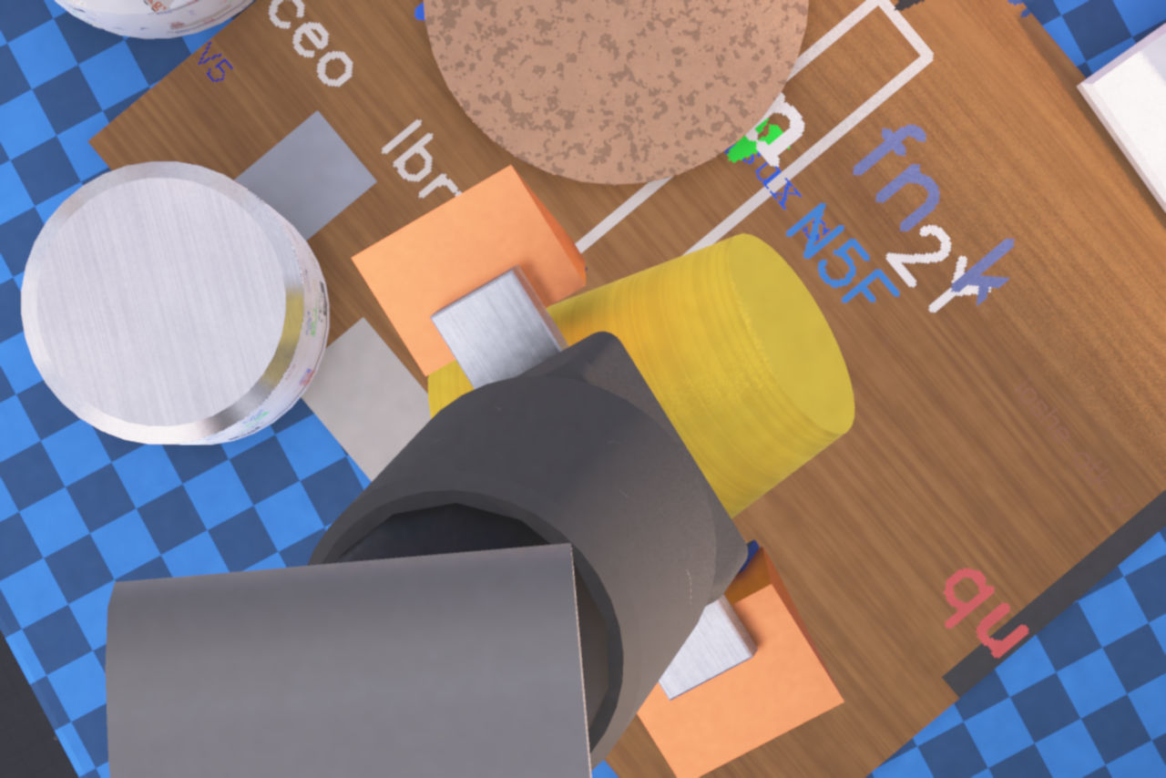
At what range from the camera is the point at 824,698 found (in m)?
1.07

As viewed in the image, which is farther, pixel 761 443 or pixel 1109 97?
pixel 1109 97

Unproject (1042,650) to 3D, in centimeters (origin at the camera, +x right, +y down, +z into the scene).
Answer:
(11.8, 6.7, 124.3)

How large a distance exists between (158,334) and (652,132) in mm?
175

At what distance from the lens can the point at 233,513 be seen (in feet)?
4.08

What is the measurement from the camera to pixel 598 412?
3.317 feet

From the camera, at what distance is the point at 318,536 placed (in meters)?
1.24

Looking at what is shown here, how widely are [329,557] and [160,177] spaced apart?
0.576 feet

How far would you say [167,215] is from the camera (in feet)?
3.68

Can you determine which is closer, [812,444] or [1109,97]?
[812,444]

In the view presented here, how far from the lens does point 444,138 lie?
1.24m

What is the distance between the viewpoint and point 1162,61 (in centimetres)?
123.0

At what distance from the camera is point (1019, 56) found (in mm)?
1245

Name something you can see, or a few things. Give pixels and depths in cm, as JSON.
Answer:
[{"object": "can", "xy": [174, 306], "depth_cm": 112.2}]

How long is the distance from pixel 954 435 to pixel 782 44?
0.360 feet

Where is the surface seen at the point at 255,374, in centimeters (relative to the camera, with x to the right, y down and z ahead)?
(-7.6, -0.3, 112.1)

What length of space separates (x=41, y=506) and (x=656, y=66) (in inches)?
7.66
